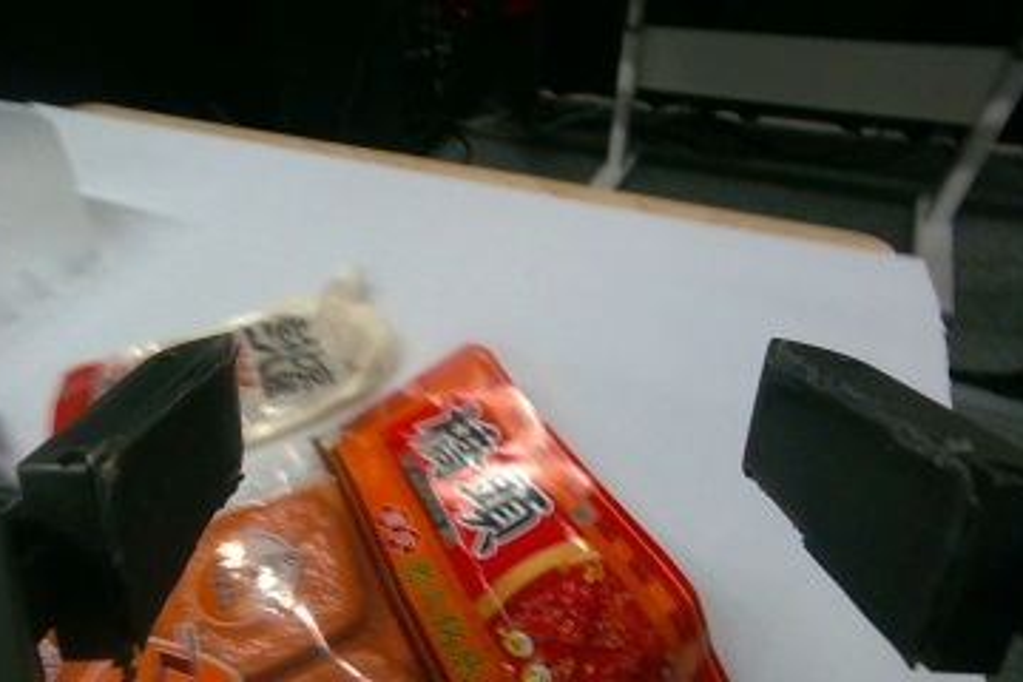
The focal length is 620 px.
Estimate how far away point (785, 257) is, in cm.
35.8
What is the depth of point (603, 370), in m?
0.302
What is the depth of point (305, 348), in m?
0.315
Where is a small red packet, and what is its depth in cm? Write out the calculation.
Location: (544, 592)
Opposite edges: (419, 632), (612, 500)
Apparent size = √((612 - 419)² + (632 - 500)²) = 234 px
Physical size ≈ 8.0 cm
Distance from the camera = focal length · physical size / apparent size = 620 · 8.0 / 234 = 21.2 cm
